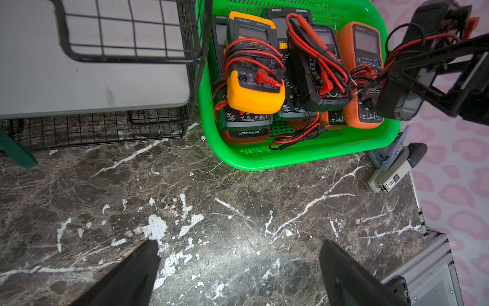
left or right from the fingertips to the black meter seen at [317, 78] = right
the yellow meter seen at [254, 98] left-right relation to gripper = right
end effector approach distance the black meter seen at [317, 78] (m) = 0.182
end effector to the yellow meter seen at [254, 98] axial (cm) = 12.7
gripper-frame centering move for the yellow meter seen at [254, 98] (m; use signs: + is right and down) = (0.017, -0.054)
